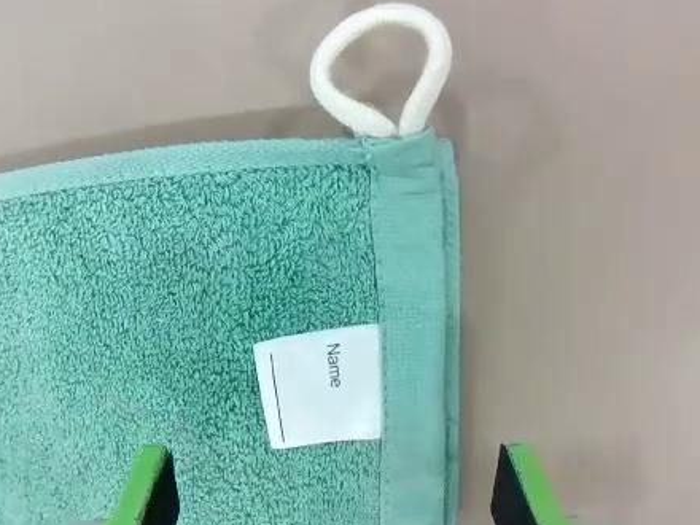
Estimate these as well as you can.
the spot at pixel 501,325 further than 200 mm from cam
No

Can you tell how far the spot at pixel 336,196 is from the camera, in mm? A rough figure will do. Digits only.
136

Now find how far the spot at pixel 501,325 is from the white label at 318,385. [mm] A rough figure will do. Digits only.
51

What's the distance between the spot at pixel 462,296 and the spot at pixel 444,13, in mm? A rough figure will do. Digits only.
73

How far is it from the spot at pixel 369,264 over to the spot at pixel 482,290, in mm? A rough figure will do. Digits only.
33

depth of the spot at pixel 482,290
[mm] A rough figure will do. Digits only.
150

